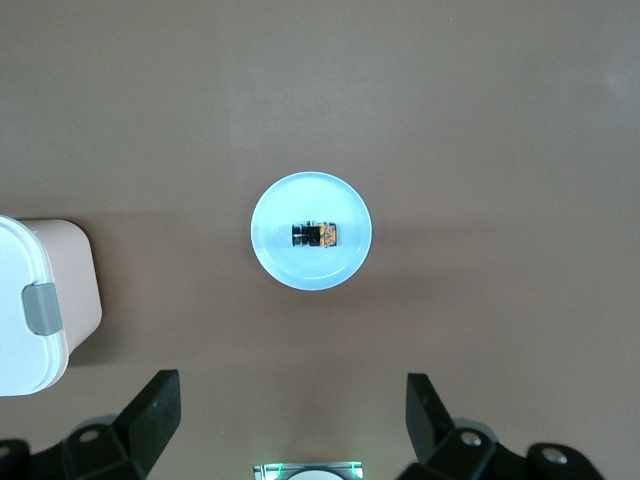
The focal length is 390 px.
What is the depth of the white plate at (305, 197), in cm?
59.8
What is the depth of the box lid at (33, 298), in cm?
49.7
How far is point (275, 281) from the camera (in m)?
0.626
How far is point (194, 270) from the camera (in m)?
0.624
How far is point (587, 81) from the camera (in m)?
0.558
